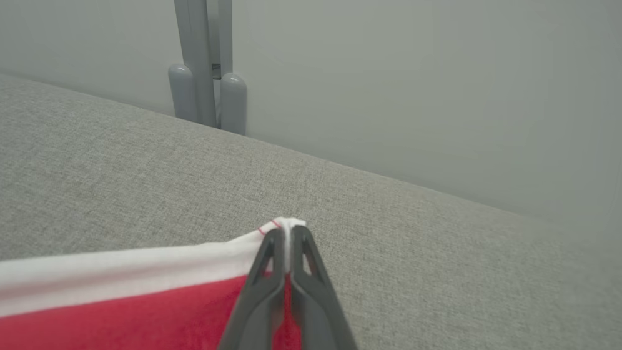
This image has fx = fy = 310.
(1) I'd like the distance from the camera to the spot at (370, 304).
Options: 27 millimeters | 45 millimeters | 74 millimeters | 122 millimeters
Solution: 122 millimeters
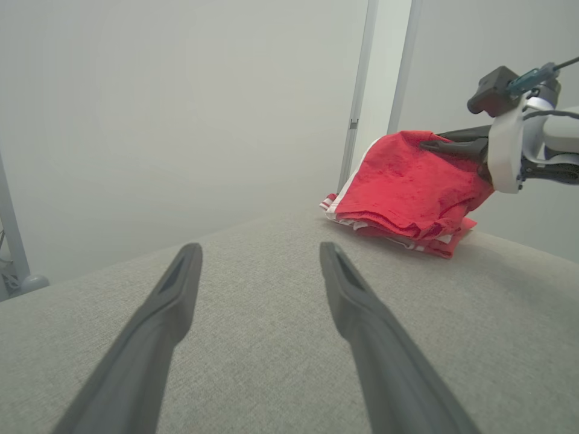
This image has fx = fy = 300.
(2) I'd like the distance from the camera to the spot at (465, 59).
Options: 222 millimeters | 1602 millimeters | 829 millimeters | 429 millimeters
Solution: 829 millimeters
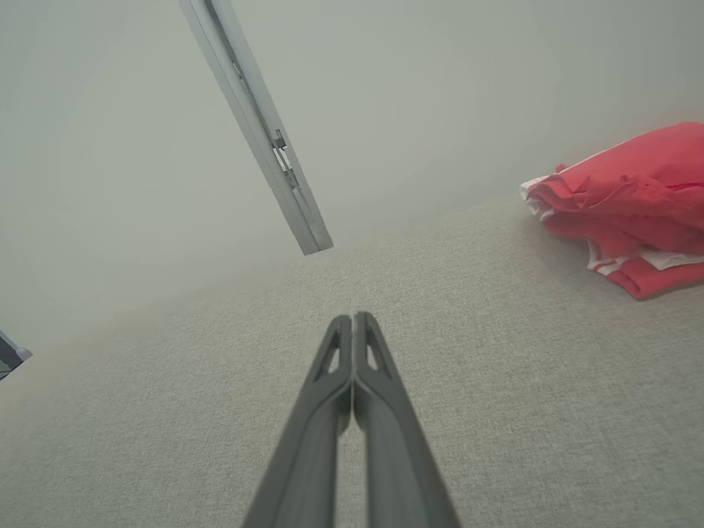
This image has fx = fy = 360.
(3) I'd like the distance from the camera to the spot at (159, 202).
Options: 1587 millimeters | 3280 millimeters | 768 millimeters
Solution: 768 millimeters
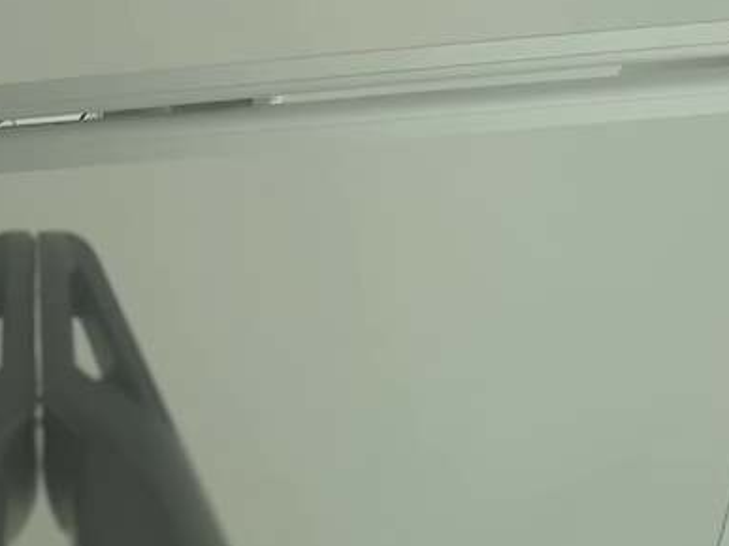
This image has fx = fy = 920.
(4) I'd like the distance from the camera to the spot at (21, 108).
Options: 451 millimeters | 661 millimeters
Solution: 661 millimeters
